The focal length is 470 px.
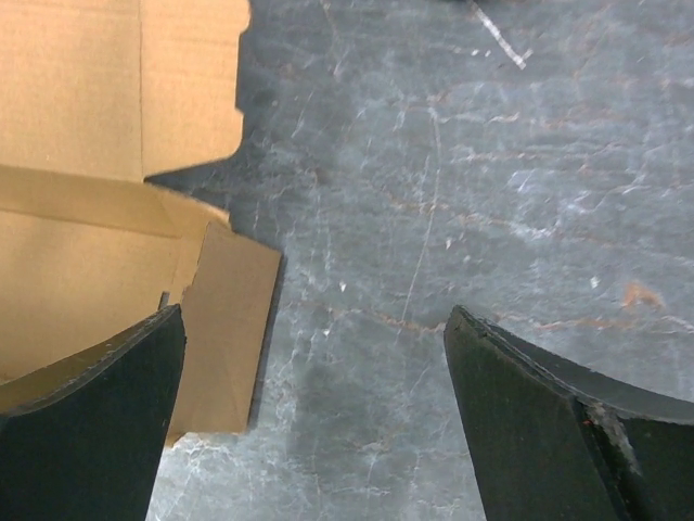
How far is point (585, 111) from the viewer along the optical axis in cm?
25.7

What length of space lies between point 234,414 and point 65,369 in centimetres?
13.0

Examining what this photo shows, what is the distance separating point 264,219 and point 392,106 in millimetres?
93

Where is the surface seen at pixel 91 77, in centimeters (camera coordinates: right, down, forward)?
(-10.2, -7.3, 18.0)

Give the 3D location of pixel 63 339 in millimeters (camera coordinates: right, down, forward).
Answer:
(-144, 40, 228)

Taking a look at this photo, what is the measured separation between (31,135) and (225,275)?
0.10 metres

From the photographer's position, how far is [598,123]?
255mm

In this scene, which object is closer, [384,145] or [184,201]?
[184,201]

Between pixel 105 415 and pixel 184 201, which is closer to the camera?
pixel 105 415

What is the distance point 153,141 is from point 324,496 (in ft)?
0.56

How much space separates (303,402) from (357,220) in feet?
0.31

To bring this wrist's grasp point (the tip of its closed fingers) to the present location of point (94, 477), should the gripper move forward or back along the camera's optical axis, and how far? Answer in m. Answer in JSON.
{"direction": "back", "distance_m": 0.063}

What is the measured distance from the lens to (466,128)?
25.4cm

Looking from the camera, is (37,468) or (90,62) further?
(90,62)

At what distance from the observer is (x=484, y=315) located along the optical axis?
0.23m

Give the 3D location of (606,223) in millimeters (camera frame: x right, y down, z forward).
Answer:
(130, -19, 242)

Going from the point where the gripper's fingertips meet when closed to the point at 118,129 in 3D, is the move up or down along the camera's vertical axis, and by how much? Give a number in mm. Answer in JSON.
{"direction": "up", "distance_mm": 70}

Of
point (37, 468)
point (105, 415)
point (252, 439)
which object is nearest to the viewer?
point (37, 468)

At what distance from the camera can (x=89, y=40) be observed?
17.8cm

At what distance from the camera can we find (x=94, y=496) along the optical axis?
87 mm

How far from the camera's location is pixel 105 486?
0.09m

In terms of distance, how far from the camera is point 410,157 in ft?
0.82

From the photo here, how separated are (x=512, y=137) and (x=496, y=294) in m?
0.09

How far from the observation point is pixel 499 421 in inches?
4.20

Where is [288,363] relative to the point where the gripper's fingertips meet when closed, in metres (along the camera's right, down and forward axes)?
(-0.018, 0.032, 0.077)

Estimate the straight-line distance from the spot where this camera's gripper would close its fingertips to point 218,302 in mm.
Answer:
62

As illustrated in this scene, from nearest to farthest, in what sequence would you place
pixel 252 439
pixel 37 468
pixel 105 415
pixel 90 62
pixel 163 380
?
1. pixel 37 468
2. pixel 105 415
3. pixel 163 380
4. pixel 90 62
5. pixel 252 439
